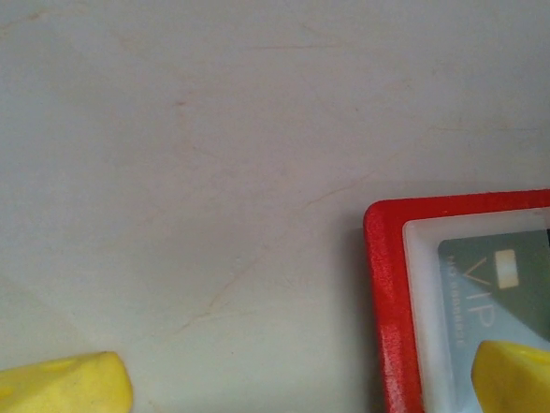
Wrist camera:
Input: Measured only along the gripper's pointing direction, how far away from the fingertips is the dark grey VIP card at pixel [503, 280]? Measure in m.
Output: 0.020 meters
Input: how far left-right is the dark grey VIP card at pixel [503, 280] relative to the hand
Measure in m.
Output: right: 0.063 meters
